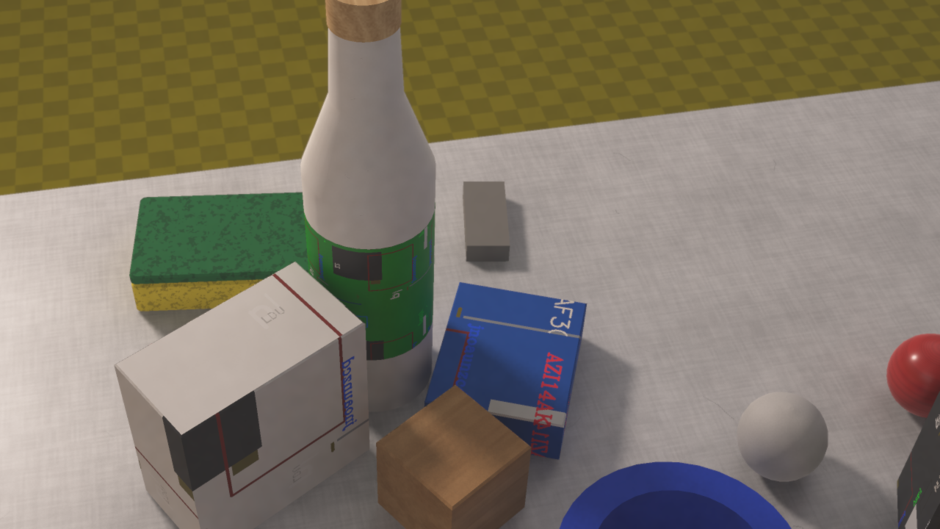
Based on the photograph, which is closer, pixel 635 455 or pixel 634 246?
pixel 635 455

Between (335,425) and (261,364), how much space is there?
6.5 centimetres

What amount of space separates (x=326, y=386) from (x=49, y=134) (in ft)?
5.43

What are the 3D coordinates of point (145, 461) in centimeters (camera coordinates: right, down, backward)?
(-14.8, 9.0, -56.9)

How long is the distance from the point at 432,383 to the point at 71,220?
0.25 m

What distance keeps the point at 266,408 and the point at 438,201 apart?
9.59 inches

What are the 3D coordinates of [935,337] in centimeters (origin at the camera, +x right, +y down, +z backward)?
(23.3, 3.7, -62.6)

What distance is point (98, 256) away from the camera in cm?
70.4

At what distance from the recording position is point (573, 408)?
639mm

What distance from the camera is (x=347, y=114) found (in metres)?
0.52

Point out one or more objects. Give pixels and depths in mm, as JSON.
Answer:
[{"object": "box", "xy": [249, 403], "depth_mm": 523}, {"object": "sponge", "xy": [213, 247], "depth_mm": 673}]

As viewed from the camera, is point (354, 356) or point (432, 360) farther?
point (432, 360)

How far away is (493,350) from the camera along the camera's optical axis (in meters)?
0.63

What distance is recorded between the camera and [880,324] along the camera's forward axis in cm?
68.8

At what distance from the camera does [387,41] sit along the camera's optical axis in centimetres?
49.7

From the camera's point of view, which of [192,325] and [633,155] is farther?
[633,155]

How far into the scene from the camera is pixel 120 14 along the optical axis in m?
2.32

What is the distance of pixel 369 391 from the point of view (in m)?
0.62
